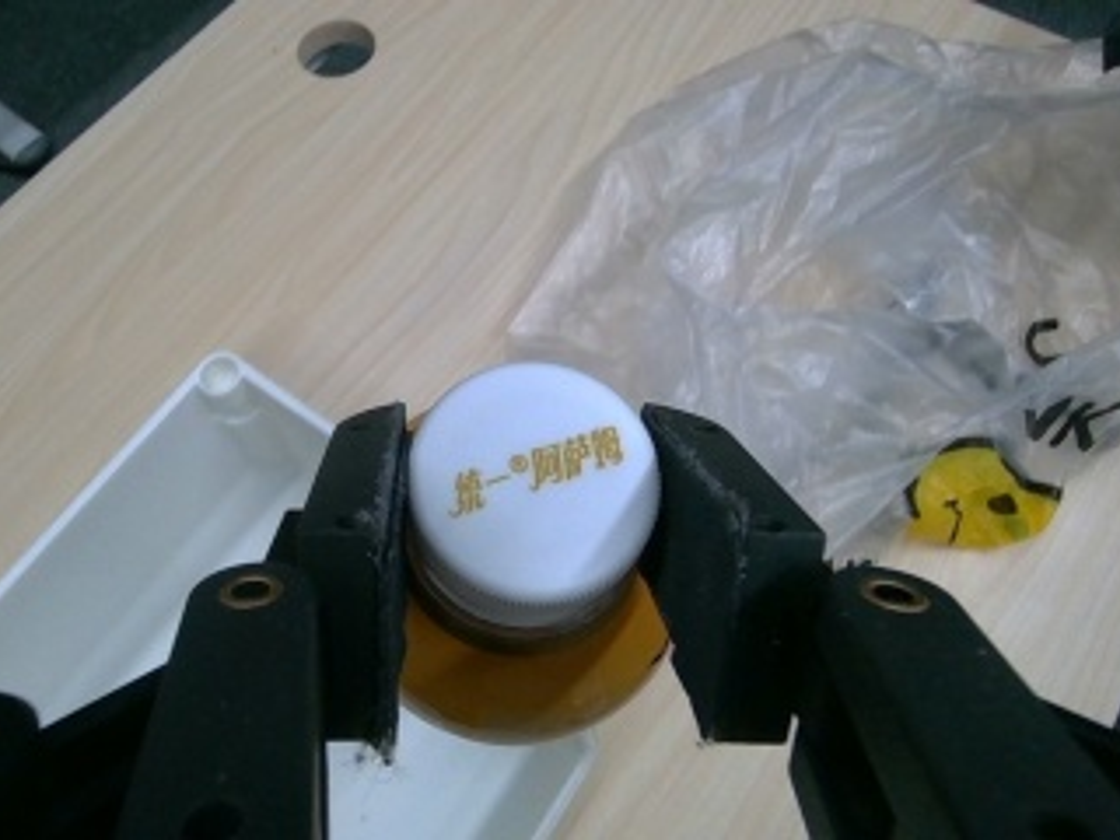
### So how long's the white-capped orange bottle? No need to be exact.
51 millimetres

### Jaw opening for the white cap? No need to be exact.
29 millimetres

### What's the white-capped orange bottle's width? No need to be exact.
26 millimetres

